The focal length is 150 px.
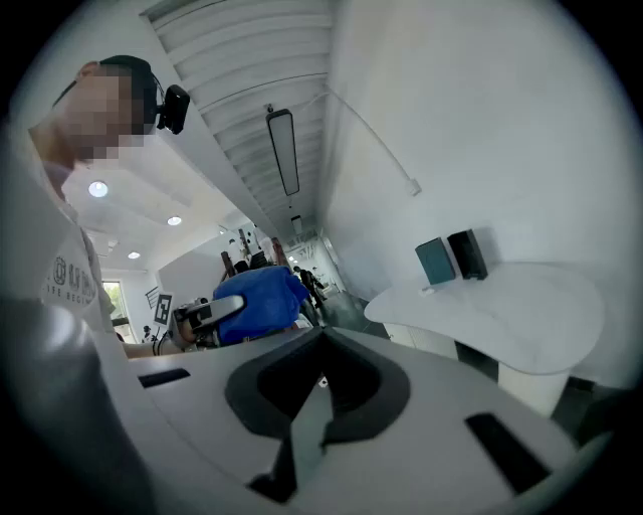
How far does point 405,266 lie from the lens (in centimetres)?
133.7

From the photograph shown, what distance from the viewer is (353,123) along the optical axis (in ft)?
3.356

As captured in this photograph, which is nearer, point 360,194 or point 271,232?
point 360,194

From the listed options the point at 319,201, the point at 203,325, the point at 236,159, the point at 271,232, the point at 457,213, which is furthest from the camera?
the point at 271,232

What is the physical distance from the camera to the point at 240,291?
0.218 meters

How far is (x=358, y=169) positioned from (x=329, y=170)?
760 mm

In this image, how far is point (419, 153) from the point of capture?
0.681 m

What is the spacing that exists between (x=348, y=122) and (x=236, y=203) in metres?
1.572

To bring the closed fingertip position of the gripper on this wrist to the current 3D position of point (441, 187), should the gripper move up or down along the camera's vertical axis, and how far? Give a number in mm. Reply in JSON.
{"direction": "up", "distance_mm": 406}

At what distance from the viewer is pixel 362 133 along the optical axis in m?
1.009

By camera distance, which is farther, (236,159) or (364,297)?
(364,297)

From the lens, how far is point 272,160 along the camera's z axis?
5.533 ft

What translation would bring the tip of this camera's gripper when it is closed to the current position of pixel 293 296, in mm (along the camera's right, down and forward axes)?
(-34, 13, 116)

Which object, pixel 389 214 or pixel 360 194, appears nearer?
pixel 389 214

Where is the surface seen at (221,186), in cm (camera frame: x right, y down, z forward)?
(-105.3, -69.4, 136.4)

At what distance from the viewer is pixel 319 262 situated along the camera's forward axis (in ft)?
16.499

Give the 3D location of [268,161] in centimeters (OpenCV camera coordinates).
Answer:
(-65.5, -113.2, 167.6)

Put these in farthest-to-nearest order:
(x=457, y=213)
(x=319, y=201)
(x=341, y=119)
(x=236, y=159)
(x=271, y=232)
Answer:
(x=271, y=232)
(x=319, y=201)
(x=236, y=159)
(x=341, y=119)
(x=457, y=213)

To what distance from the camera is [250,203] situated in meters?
2.105

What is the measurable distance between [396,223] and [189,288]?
10.786ft

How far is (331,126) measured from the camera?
1322 millimetres

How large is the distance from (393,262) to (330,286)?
367.3 cm

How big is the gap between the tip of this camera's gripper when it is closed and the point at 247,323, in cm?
14.8

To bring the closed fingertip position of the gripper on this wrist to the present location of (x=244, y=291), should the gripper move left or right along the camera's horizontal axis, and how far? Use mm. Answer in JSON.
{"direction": "left", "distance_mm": 111}

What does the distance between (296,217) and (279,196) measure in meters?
0.596

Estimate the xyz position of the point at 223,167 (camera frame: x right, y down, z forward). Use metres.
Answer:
(-0.999, -0.867, 1.278)

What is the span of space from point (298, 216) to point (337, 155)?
167.2 centimetres
